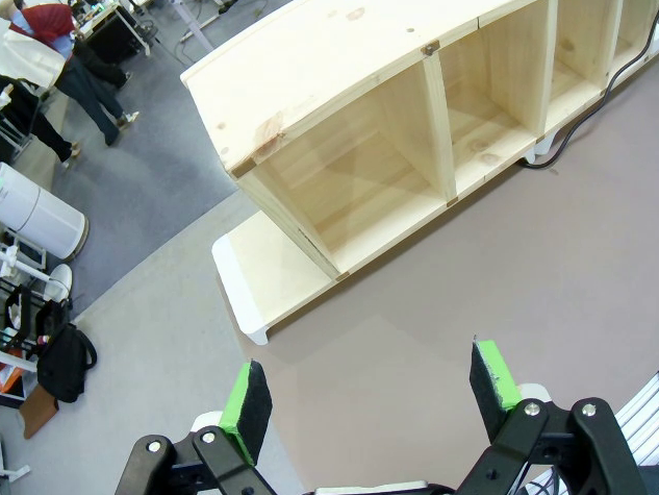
How far into the scene is point (347, 276), counting from the camera? Round it. 59cm
By what amount is point (223, 29) deeper than point (508, 312)? Round it. 194cm
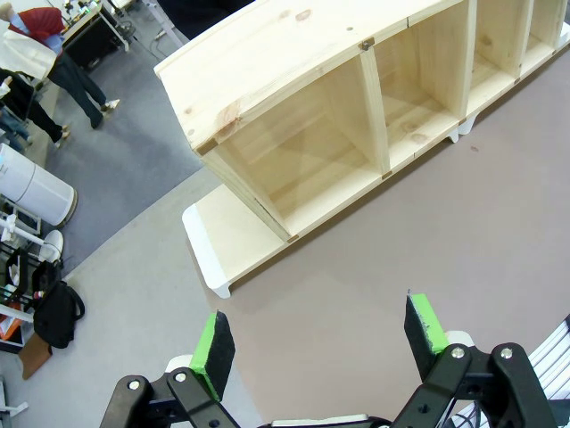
How far into the scene is point (360, 391), counting from the camera? Round it. 45cm
By what amount is point (75, 374) deeper than point (459, 32)? Round it. 82cm
